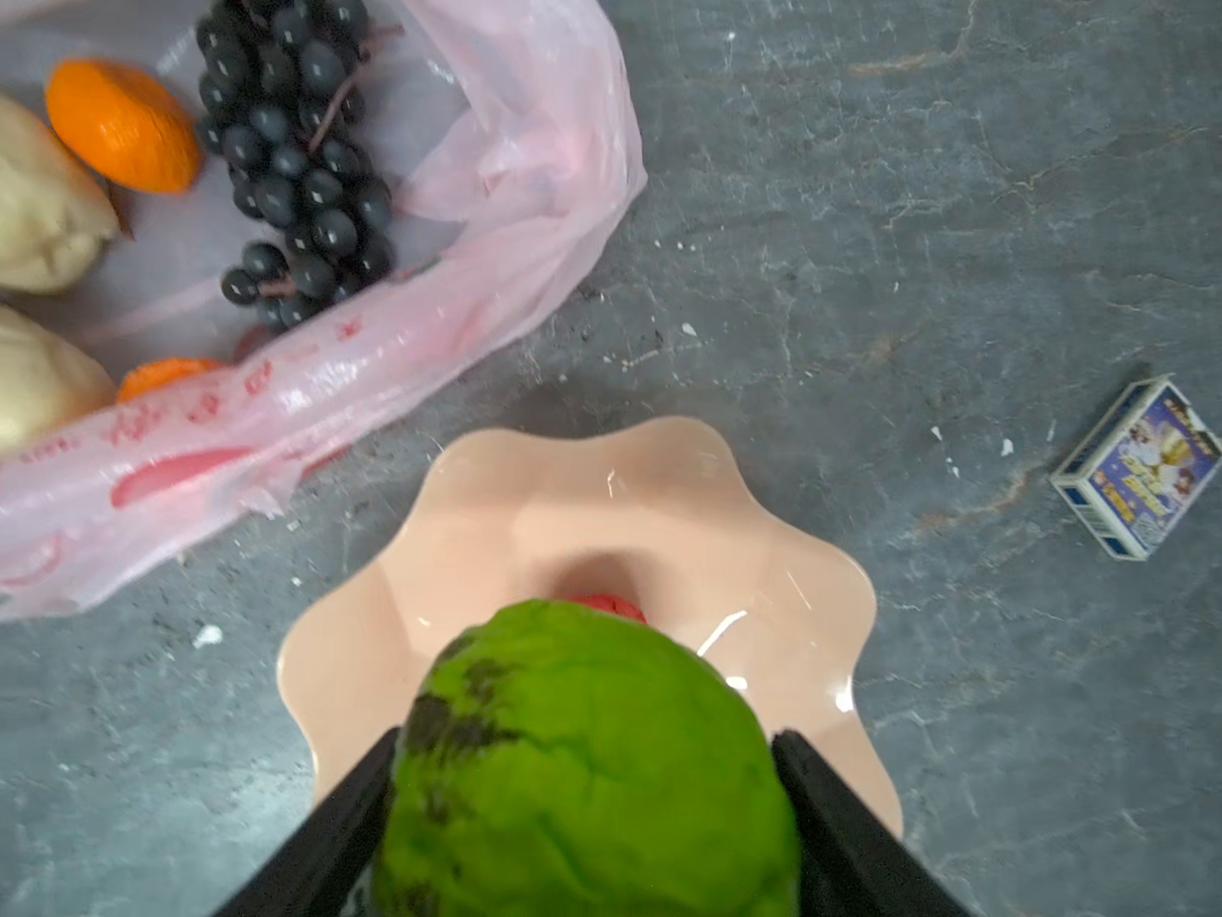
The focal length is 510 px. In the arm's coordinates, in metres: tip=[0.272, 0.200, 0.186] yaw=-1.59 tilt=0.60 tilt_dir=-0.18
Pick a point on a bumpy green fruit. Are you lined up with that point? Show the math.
Bumpy green fruit: at (576, 834)
Going straight down, the gripper lands at: (590, 752)
Offset right in the picture ~ -0.005 m
Offset up in the picture ~ 0.004 m
Picture right, in the arm's axes = (cos(yaw), sin(yaw)) = (cos(-1.59), sin(-1.59)) = (-0.019, -1.000)
Picture up, in the arm's axes = (-sin(yaw), cos(yaw)) = (1.000, -0.019)
Move = offset right * picture right + offset up * picture up = -0.005 * (-0.019, -1.000) + 0.004 * (1.000, -0.019) = (0.004, 0.005) m
Goal = tip + move = (0.272, 0.200) + (0.004, 0.005) = (0.276, 0.205) m
Length of the move = sqrt(0.004**2 + 0.005**2) = 0.006 m
Lined up (within 0.02 m)? 0.006 < 0.02, so yes
